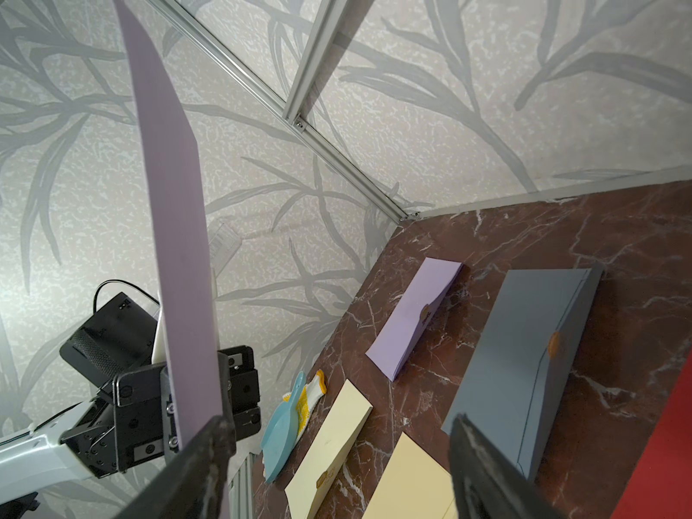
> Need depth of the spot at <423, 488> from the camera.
Somewhere near 33.8 cm.
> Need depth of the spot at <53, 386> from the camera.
Somewhere near 61.3 cm.
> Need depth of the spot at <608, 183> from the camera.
Somewhere near 38.0 cm.
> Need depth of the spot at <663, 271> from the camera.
Somewhere near 27.7 cm.
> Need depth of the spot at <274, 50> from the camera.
Somewhere near 58.6 cm.
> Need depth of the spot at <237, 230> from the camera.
Somewhere near 72.6 cm.
